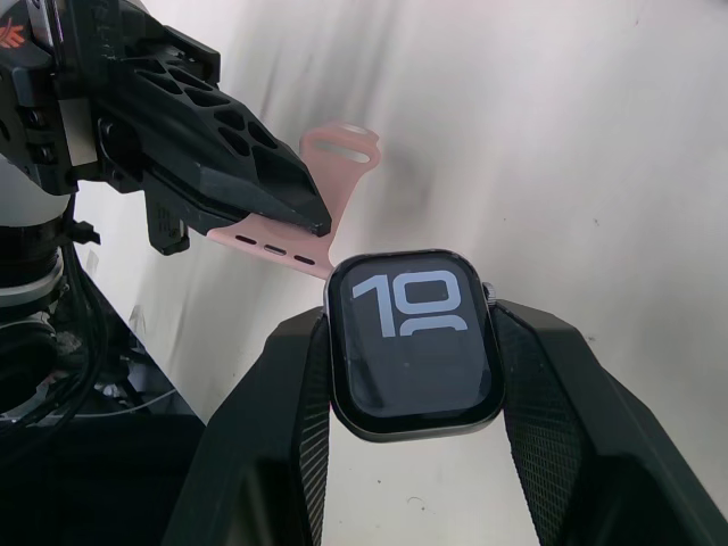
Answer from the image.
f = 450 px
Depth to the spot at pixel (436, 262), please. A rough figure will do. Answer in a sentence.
The spot at pixel (436, 262) sits about 10cm away.
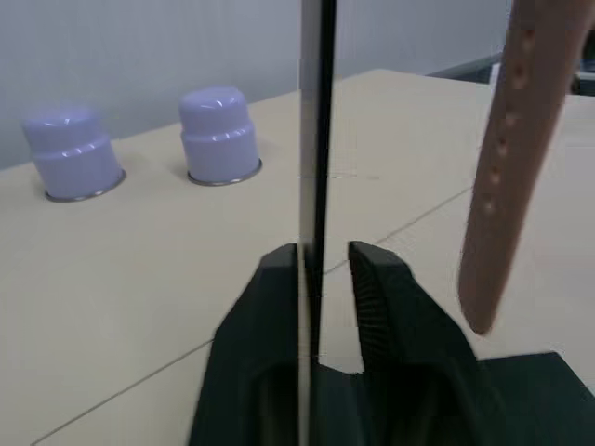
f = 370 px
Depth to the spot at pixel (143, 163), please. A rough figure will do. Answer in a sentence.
The spot at pixel (143, 163) sits about 42cm away.
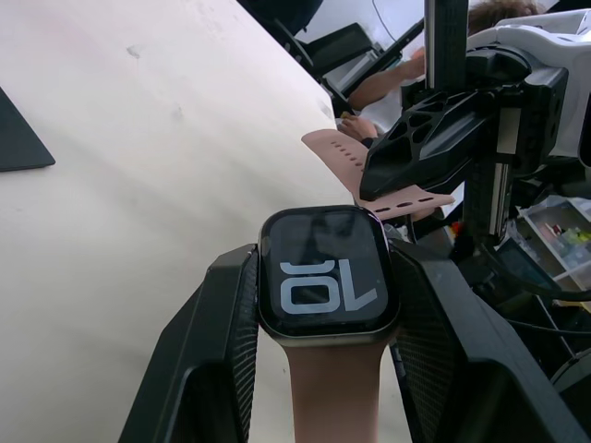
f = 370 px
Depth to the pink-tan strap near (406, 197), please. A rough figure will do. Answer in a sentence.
The pink-tan strap near (406, 197) sits about 11cm away.
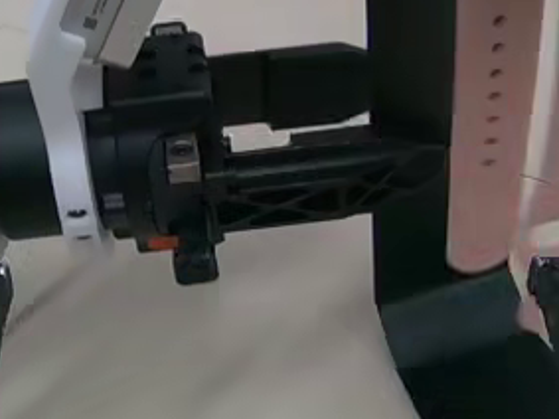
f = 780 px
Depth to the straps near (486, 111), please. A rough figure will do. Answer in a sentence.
The straps near (486, 111) sits about 21cm away.
